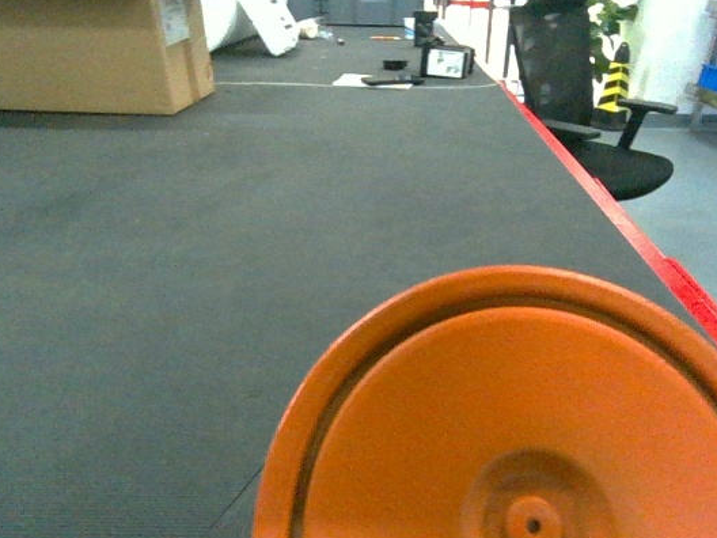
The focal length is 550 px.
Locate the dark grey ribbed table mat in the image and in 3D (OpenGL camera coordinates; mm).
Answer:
(154, 222), at (-263, 60, -723)

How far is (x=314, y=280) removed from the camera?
58.5cm

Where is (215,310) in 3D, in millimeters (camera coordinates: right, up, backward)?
(-138, -41, -534)

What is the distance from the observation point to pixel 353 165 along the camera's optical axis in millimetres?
923

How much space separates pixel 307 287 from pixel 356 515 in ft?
1.626

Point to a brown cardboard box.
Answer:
[78,30]

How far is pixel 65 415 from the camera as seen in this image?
41.4 cm

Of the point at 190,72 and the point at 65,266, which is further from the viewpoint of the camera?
the point at 190,72

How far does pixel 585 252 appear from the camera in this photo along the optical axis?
644mm

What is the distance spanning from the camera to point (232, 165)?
3.026ft

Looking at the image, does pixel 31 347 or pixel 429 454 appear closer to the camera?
pixel 429 454

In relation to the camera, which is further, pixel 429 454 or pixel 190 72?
pixel 190 72

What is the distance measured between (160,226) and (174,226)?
1.7cm

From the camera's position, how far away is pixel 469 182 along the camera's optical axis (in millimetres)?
851

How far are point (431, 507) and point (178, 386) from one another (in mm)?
396

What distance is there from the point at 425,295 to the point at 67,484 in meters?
0.373

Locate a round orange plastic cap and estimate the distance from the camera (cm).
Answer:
(532,466), 7.8 cm

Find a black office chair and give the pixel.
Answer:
(573,72)

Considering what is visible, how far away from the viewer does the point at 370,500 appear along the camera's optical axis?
78 mm

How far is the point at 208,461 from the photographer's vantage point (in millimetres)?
373

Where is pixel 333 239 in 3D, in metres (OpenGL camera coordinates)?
(-0.030, 0.035, -0.674)
